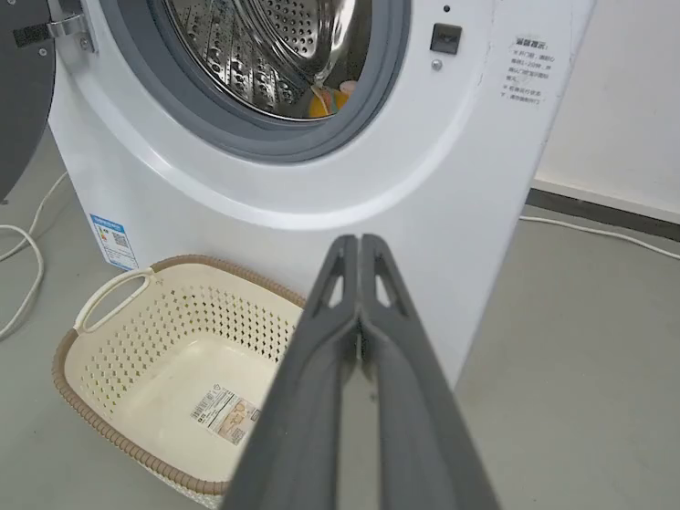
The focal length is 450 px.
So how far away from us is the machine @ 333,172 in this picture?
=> 481 mm.
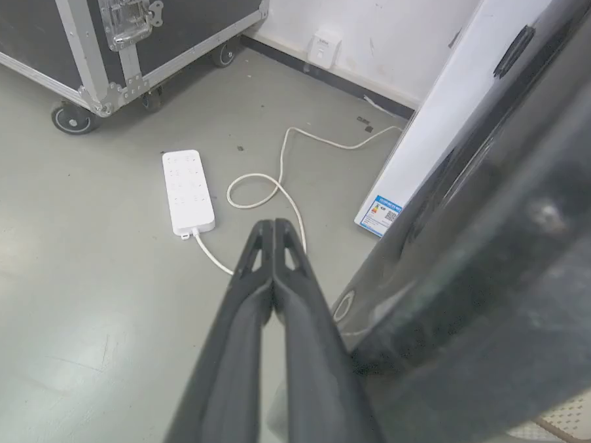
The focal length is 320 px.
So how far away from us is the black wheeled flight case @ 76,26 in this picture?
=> 521 mm.
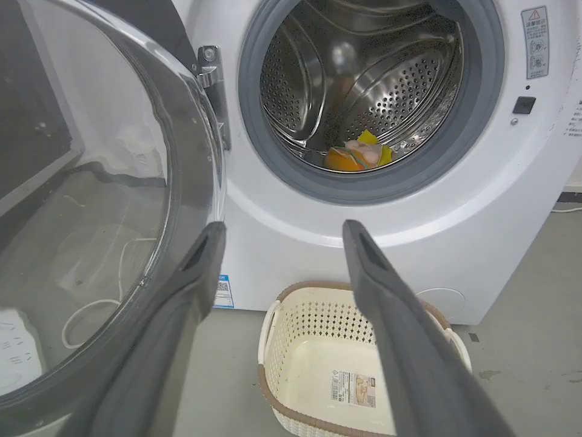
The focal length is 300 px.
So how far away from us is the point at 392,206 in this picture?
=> 489 mm.
